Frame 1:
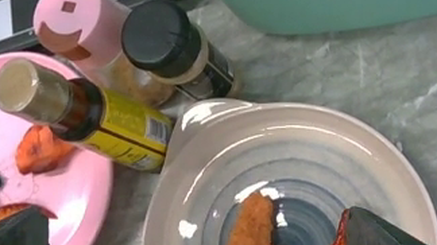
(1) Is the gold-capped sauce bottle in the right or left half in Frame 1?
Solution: left
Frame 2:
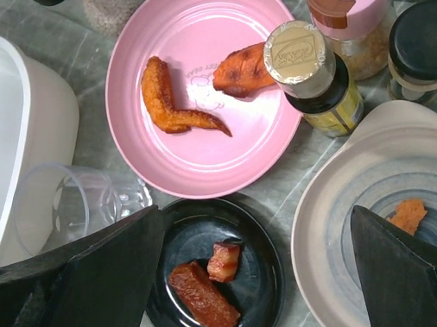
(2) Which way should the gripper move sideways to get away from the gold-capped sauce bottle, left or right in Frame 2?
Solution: left
